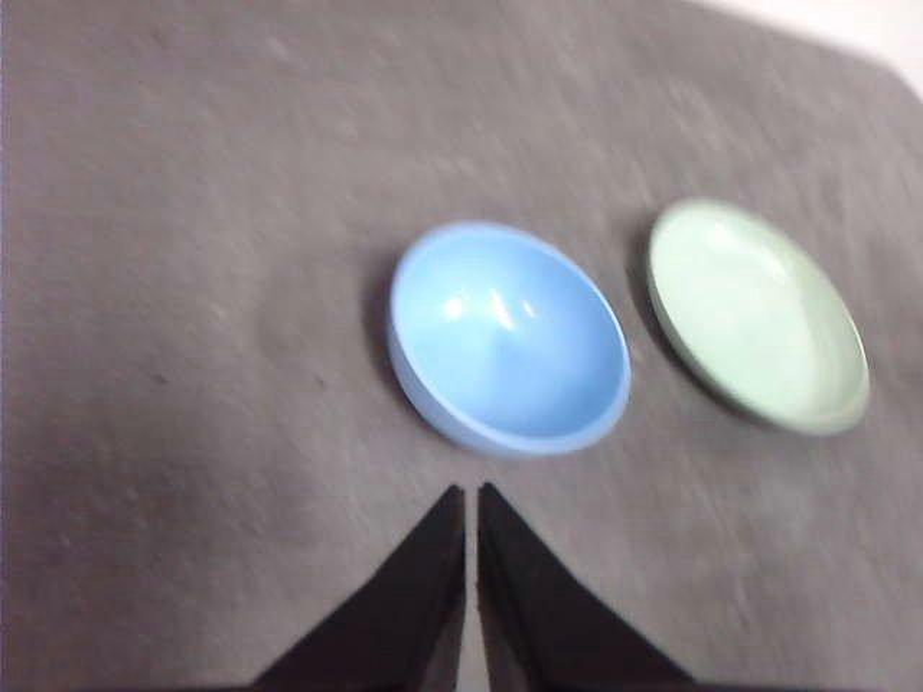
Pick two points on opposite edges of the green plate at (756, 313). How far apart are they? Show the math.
True size ≈ 20.3 cm
Edges: (656, 220), (857, 421)
Size in the image = √((857 - 656)² + (421 - 220)²) = 284 px
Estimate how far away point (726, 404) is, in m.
0.46
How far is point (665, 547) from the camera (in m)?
0.38
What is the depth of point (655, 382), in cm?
44.0
